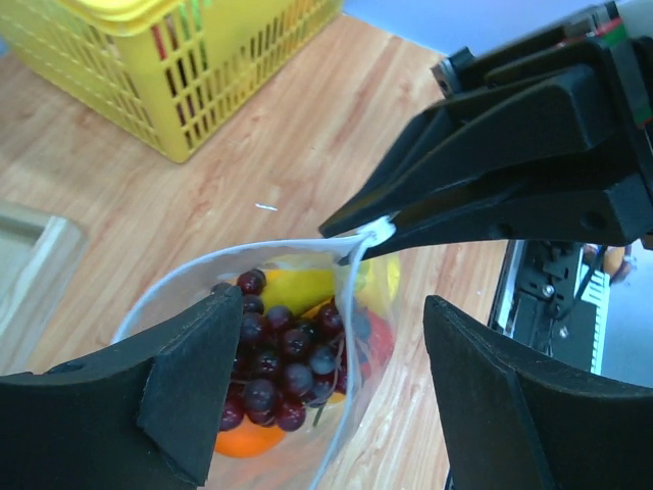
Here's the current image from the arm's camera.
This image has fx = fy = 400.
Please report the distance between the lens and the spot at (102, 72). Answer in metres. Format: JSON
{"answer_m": 0.370}

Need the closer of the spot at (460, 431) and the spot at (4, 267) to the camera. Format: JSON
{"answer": "spot at (460, 431)"}

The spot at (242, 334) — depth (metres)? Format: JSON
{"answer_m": 0.262}

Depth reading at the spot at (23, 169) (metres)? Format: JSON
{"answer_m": 0.460}

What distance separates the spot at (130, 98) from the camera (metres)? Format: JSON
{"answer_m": 0.384}

